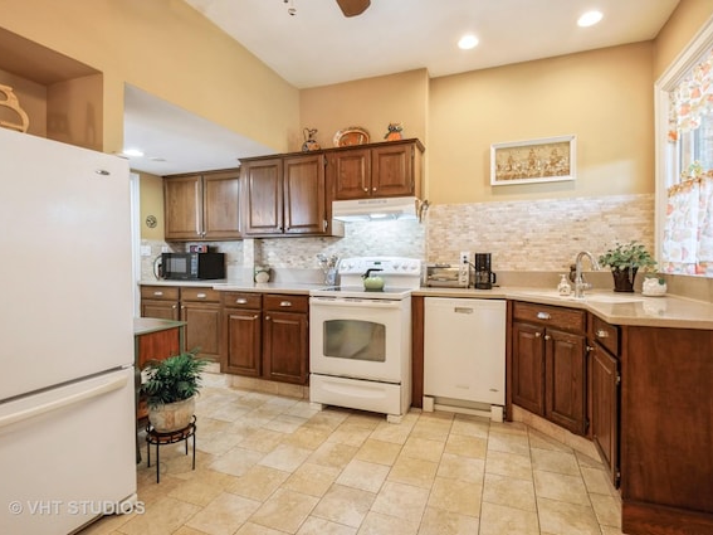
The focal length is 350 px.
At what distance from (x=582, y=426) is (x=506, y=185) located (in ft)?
6.46

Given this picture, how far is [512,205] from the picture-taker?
10.0 feet

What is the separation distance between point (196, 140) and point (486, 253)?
8.82ft

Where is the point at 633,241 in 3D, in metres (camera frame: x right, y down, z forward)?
(2.21, -0.21, 2.73)

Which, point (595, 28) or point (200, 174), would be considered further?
point (200, 174)

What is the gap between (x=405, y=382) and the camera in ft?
8.82

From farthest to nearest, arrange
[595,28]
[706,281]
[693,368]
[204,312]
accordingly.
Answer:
[204,312], [595,28], [706,281], [693,368]

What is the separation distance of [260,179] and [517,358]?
9.33ft

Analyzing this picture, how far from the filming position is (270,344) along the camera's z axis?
10.3 feet

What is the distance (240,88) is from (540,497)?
344 cm

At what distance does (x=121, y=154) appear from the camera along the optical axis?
5.88 feet

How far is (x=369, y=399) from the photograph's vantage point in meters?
2.66

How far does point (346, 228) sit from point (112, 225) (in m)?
2.20

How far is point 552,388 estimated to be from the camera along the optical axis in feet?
7.42

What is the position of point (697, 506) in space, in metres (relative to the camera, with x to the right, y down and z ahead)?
(1.43, 1.00, 1.43)

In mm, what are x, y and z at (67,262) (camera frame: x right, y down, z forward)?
(-1147, -20, 1441)

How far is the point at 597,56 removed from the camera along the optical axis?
2825mm

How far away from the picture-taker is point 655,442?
148 cm

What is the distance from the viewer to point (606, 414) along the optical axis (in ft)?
5.63

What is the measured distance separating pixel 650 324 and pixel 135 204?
190 inches

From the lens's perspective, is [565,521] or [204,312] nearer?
[565,521]

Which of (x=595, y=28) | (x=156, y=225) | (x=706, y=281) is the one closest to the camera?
(x=706, y=281)

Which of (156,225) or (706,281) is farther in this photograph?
(156,225)
